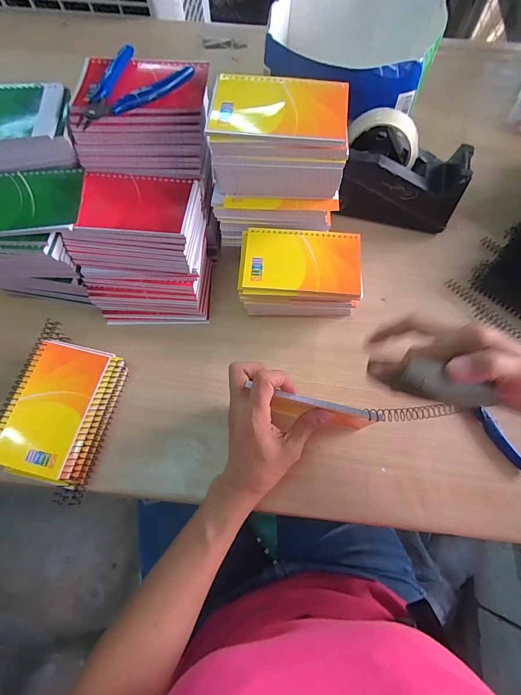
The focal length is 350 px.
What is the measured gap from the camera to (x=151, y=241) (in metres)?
0.352

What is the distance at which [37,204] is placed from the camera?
1.163ft

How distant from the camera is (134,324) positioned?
451 millimetres

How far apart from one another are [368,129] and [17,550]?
5.321 ft

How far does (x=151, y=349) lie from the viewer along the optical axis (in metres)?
0.433

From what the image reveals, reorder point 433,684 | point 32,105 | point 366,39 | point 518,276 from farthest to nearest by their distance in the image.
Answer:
point 366,39, point 518,276, point 32,105, point 433,684

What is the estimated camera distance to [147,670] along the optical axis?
27.8cm

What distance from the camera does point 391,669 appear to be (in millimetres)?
187

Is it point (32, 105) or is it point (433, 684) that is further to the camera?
point (32, 105)

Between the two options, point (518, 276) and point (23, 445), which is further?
point (518, 276)

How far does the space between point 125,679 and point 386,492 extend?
10.96 inches

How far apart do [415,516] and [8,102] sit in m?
0.602

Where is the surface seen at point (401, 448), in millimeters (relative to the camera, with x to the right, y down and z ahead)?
(155, 111, 385)

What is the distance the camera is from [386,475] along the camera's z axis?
37.5 centimetres

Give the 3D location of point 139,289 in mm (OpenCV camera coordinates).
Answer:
(-140, -68, 404)

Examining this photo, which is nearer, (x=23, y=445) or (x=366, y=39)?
(x=23, y=445)

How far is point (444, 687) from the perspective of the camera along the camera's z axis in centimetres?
17.9

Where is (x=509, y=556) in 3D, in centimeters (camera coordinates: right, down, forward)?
(64.6, 54.4, 90.5)

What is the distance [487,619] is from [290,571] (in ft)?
3.006

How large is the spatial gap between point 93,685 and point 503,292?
22.84 inches

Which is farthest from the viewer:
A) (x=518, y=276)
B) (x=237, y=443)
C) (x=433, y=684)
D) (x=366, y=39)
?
(x=366, y=39)

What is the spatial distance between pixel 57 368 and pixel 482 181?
0.638 meters

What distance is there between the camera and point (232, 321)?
44.6 cm
